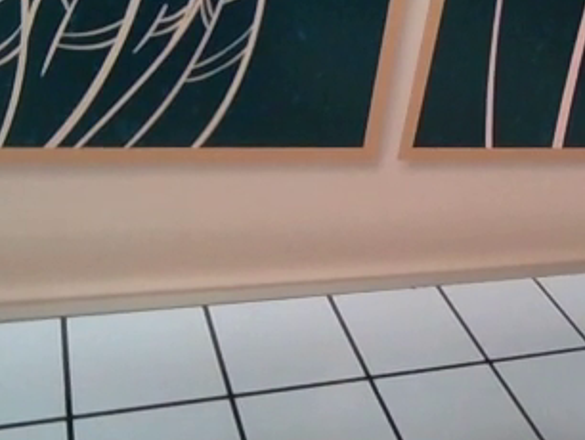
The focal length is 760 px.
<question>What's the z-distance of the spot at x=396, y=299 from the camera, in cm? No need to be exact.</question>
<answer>62 cm.</answer>
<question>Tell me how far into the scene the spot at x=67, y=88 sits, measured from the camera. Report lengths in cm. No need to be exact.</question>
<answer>52 cm.</answer>
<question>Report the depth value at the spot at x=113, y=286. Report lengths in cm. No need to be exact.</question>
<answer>61 cm.</answer>
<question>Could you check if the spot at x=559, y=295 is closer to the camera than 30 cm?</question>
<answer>No.</answer>
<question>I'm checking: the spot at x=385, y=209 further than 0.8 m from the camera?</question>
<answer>No.</answer>
